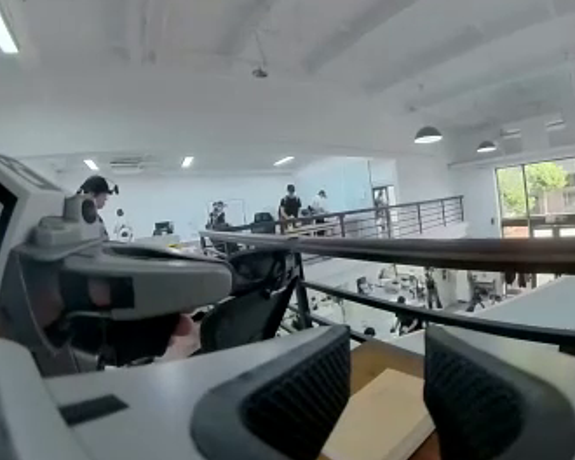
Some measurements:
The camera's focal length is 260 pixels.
need distance the spot at column 281, row 47 to the point at column 380, row 424
Tell me briefly.
Answer: 14.6 feet or so.
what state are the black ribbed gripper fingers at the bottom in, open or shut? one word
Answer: Open
Say which is nearer to the lens: the spot at column 330, row 187 or the spot at column 363, row 25. Tell me briefly.
Answer: the spot at column 363, row 25
Is the point at column 380, row 424 further away from the camera than the spot at column 281, row 47? Answer yes or no.
Answer: no
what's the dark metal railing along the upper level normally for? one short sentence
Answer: It keeps people from falling off the edge of the upper floor.
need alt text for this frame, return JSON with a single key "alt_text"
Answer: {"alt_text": "Gripper camera view of a bright two-level workspace with people on both floors and a tan flat object near the black gripper fingers"}
Along the viewing direction, how far away is the spot at column 509, row 47? Tell me briefly.
Answer: Estimated at 8.4 feet.
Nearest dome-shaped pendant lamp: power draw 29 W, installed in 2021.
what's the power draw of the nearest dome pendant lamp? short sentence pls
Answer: The nearest dome pendant lamp draws 29 W.
